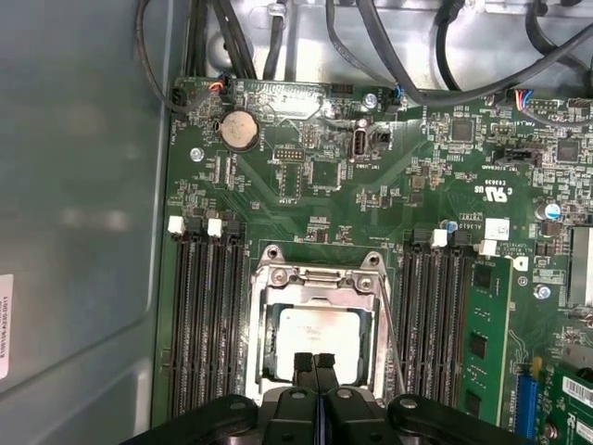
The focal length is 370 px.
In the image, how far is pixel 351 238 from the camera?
0.203m

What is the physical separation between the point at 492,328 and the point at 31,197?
19.4cm

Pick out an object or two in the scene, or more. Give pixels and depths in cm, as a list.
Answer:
- cpu cover [315, 275]: 19.7 cm
- green circuit board [388, 195]: 20.3 cm
- coin battery [240, 131]: 19.9 cm

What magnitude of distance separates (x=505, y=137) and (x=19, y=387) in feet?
0.788

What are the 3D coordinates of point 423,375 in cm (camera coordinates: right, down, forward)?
(7.1, 8.1, 19.9)

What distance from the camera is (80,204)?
134 millimetres

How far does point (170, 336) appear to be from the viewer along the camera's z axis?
0.204 m

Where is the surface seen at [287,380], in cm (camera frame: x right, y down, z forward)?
(-0.3, 8.2, 19.5)

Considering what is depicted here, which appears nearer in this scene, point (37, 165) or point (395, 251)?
point (37, 165)

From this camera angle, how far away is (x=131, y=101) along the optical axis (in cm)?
16.5

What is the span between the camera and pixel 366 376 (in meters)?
0.196

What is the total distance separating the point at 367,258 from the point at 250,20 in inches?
6.26

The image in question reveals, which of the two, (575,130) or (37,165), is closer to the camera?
(37,165)

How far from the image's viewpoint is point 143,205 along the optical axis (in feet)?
0.610

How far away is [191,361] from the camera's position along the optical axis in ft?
0.664

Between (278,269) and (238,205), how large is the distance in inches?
1.66

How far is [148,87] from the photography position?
0.182 m
